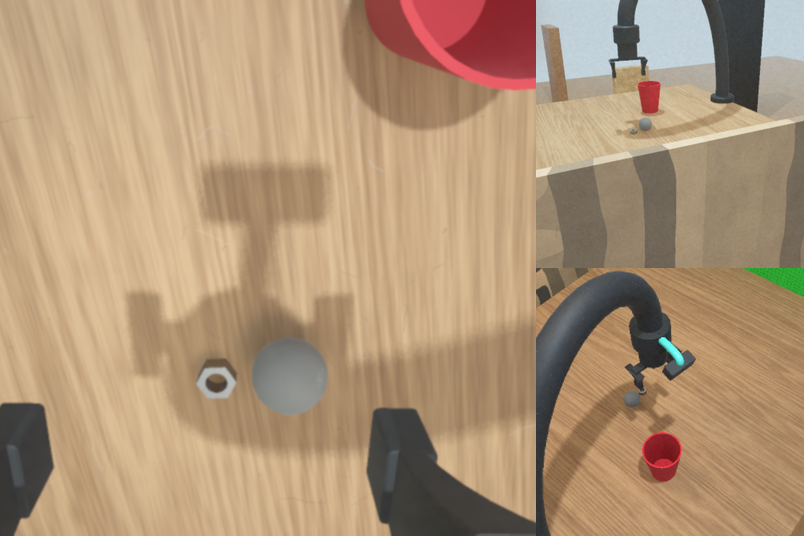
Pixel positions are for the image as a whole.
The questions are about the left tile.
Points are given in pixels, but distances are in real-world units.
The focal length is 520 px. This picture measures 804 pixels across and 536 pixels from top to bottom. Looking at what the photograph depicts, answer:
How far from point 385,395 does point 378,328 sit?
4.4cm

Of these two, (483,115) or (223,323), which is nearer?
(483,115)

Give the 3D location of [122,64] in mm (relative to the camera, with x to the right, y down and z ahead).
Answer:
(-68, -94, 239)

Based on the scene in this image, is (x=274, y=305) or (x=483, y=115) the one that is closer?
(x=483, y=115)

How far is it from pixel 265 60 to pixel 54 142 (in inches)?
4.29

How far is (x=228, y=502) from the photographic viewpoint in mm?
326

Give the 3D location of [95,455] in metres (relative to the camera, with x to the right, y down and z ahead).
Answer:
(-0.105, 0.113, 0.312)

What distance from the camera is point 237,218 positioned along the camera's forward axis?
265mm

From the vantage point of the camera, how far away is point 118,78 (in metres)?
0.24

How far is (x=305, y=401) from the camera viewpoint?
25.8 centimetres

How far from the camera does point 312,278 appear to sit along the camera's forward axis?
0.909 feet

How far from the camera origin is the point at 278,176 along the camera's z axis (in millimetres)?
258

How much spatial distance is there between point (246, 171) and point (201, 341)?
3.83 inches

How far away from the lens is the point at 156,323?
0.28 metres

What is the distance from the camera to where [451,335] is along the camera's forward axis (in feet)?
0.95

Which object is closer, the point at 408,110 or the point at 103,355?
the point at 408,110

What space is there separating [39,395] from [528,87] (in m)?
0.28
